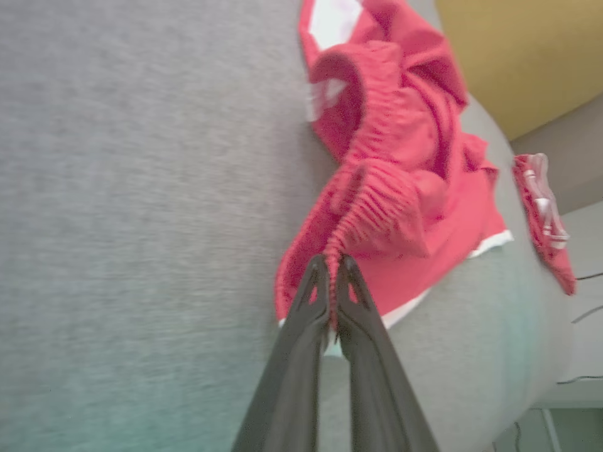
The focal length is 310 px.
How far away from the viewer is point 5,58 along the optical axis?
0.103 m

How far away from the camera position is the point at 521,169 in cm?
42.7

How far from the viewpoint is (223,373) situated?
11.3 cm

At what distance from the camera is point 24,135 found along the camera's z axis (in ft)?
0.325

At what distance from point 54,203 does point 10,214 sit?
11 millimetres

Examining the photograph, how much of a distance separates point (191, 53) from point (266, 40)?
5.7cm

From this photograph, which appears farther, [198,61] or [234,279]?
[198,61]

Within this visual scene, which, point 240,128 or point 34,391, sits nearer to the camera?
point 34,391

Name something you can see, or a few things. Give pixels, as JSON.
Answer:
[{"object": "gathered waistband", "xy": [369, 206]}]

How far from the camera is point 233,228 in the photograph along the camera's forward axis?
13.1 cm

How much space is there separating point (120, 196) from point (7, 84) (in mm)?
47

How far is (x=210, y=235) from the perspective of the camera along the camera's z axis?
12.4cm

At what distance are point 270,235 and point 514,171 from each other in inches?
17.91

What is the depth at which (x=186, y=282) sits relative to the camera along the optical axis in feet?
0.373

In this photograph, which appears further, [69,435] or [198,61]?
[198,61]

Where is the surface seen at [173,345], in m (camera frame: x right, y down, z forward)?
(-0.043, 0.041, 0.106)

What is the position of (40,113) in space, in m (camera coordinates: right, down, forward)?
(-0.083, -0.036, 0.104)

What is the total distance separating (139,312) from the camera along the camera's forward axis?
103 mm
